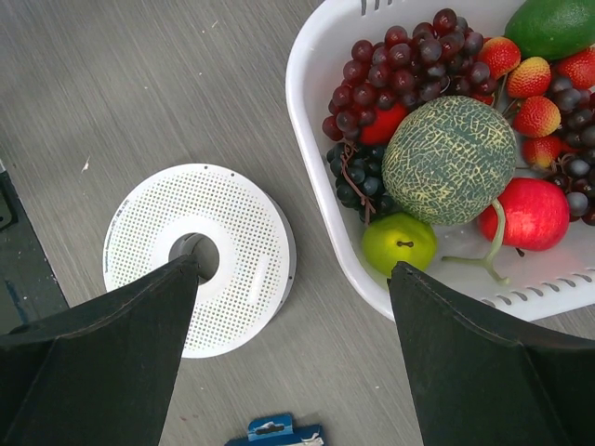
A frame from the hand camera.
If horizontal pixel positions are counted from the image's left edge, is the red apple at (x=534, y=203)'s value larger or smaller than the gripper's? Larger.
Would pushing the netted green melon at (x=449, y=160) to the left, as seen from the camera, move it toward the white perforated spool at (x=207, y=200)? Yes.
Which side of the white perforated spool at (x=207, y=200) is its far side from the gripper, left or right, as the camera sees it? Left.
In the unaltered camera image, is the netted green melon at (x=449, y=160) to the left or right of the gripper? Right.
